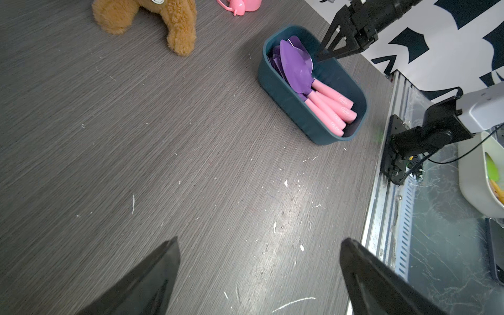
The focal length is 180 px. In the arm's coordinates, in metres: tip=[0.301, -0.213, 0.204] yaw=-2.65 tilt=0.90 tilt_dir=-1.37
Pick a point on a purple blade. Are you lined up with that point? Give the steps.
Purple blade: at (298, 73)
Where the gripper would land if lowered straight down: (214, 235)
Error right in the image ≈ 0.147 m
Error up in the image ≈ 0.297 m
Image right, in the arm's axes = (cos(yaw), sin(yaw)) = (cos(-2.65), sin(-2.65)) = (-0.882, -0.472)
Image up, in the arm's axes = (-sin(yaw), cos(yaw)) = (0.472, -0.882)
Move = error right × image right + error up × image up = 0.147 × (-0.882, -0.472) + 0.297 × (0.472, -0.882) = (0.011, -0.331) m
Target = tip + move = (0.301, -0.213) + (0.011, -0.331) = (0.312, -0.544) m
Length of the move = √(0.011² + (-0.331)²) = 0.331 m
Lined up (within 0.02 m)? 0.331 ≥ 0.02, so no
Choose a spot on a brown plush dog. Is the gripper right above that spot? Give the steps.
Brown plush dog: at (114, 13)
Where the gripper would land if lowered straight down: (214, 235)
Error right in the image ≈ -0.186 m
Error up in the image ≈ 0.306 m
Image right, in the arm's axes = (cos(yaw), sin(yaw)) = (cos(-2.65), sin(-2.65)) = (-0.882, -0.472)
Image up, in the arm's axes = (-sin(yaw), cos(yaw)) = (0.472, -0.882)
Move = error right × image right + error up × image up = -0.186 × (-0.882, -0.472) + 0.306 × (0.472, -0.882) = (0.308, -0.182) m
Target = tip + move = (0.301, -0.213) + (0.308, -0.182) = (0.609, -0.395) m
Length of the move = √(0.308² + (-0.182)²) = 0.358 m
Lined up (within 0.02 m)? 0.358 ≥ 0.02, so no
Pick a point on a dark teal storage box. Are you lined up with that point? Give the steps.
Dark teal storage box: at (329, 72)
Where the gripper would land if lowered straight down: (214, 235)
Error right in the image ≈ 0.239 m
Error up in the image ≈ 0.329 m
Image right, in the arm's axes = (cos(yaw), sin(yaw)) = (cos(-2.65), sin(-2.65)) = (-0.882, -0.472)
Image up, in the arm's axes = (-sin(yaw), cos(yaw)) = (0.472, -0.882)
Move = error right × image right + error up × image up = 0.239 × (-0.882, -0.472) + 0.329 × (0.472, -0.882) = (-0.056, -0.403) m
Target = tip + move = (0.301, -0.213) + (-0.056, -0.403) = (0.245, -0.616) m
Length of the move = √((-0.056)² + (-0.403)²) = 0.407 m
Lined up (within 0.02 m)? 0.407 ≥ 0.02, so no
